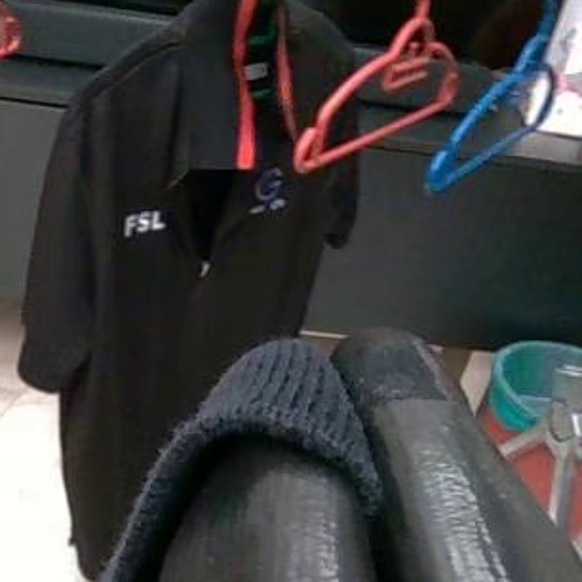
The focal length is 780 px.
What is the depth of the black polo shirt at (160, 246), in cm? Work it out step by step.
Actual size ≈ 43.4 cm
Edges: (42, 388), (338, 33)
Size in pixels = √((338 - 42)² + (388 - 33)²) = 462 px
Distance = focal length × actual size / size in pixels = 780 × 43.4 / 462 = 73.3 cm
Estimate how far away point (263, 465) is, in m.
0.065
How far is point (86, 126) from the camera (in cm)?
61.9
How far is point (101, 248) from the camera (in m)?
0.682
